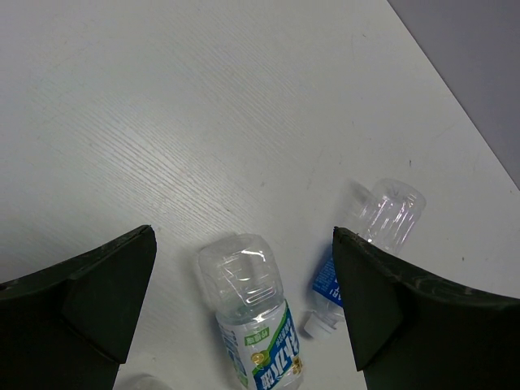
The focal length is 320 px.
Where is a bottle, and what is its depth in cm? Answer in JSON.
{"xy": [239, 270], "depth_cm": 28.4}
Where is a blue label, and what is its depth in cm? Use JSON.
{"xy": [282, 349], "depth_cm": 29.4}
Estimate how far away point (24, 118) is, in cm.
26.2
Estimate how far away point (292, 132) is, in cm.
38.5
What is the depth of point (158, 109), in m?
0.312
